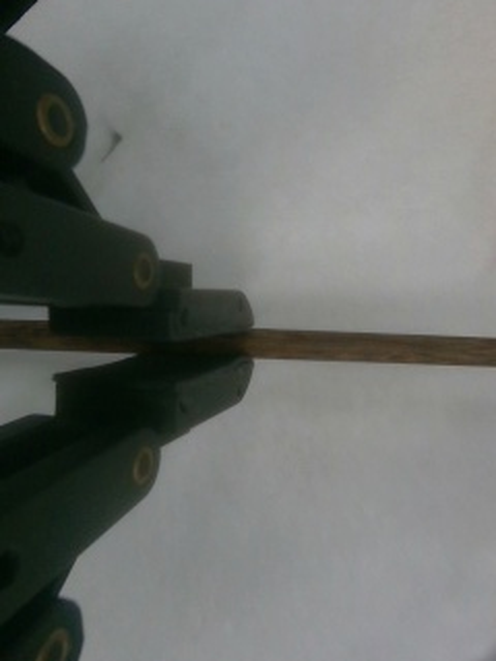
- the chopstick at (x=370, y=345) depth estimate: 3.3 in.
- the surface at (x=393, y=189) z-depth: 4.8 in.
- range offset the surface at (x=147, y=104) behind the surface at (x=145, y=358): 1.5 in.
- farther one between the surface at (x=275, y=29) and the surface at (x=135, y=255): The surface at (x=275, y=29).
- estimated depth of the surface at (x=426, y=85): 4.7 in.
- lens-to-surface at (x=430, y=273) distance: 4.9 in.
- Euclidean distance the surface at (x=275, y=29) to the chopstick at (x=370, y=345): 3.8 in.
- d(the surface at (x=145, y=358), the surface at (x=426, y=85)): 4.2 in.
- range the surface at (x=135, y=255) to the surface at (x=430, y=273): 3.5 in.
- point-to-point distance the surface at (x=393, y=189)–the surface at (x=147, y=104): 2.9 in.
